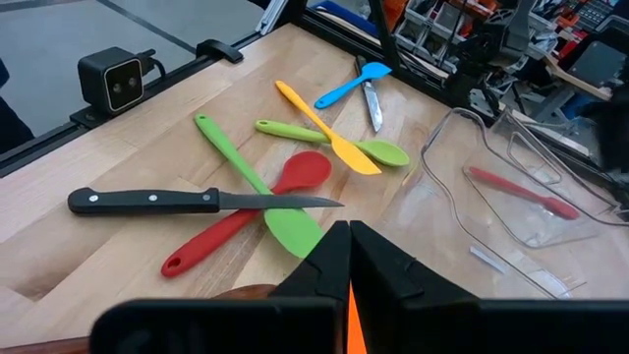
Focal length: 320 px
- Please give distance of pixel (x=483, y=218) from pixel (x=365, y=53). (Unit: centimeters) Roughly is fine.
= 37
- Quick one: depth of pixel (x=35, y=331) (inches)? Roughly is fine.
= 7
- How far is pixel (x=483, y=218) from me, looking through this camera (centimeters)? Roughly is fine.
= 41
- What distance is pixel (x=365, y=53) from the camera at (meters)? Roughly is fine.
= 0.61
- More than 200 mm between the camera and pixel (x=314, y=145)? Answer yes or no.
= Yes.
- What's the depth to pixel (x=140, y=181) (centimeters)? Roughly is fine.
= 27
